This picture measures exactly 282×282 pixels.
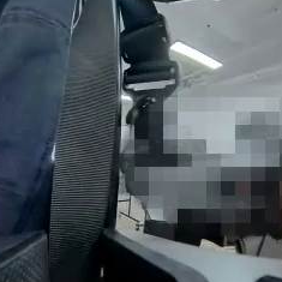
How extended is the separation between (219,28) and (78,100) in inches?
171.38

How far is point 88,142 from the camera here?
9.0cm

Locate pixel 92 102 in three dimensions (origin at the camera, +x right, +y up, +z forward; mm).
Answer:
(-24, 20, 92)

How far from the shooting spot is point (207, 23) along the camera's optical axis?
330.2cm

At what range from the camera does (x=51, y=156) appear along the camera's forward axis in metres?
0.082

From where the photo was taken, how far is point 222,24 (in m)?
3.326

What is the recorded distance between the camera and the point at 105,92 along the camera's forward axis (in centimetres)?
9.5

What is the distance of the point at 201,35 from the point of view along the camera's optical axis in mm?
3669

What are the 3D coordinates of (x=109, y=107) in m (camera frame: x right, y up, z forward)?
(-0.016, 0.018, 0.096)

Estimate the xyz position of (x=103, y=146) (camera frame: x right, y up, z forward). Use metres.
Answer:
(-0.019, -0.003, 0.094)

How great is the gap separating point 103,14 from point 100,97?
0.056 meters

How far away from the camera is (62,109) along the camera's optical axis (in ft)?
0.278

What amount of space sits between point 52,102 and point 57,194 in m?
0.048

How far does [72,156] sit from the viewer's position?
8.7 centimetres

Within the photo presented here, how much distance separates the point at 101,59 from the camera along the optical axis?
95 millimetres
